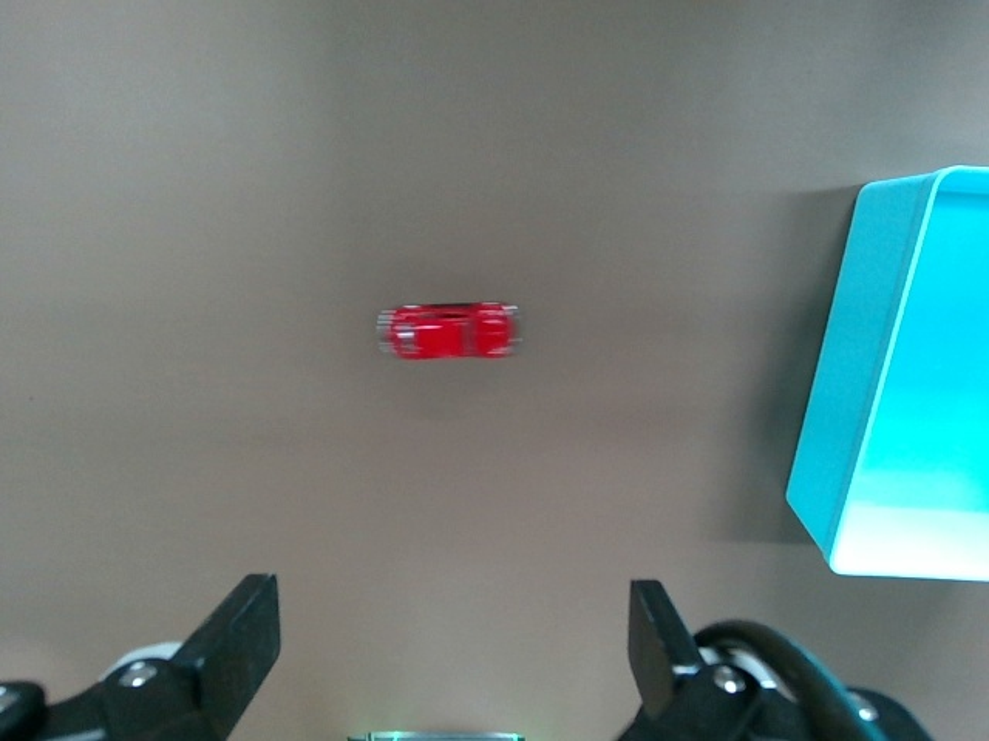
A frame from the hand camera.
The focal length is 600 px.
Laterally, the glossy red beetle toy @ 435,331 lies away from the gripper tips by 38 mm left.
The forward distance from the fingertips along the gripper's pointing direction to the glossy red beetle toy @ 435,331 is 335 mm.
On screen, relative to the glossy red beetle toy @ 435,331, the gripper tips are lower.
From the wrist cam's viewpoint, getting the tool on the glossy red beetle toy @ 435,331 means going up.
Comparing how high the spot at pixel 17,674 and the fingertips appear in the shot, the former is lower.
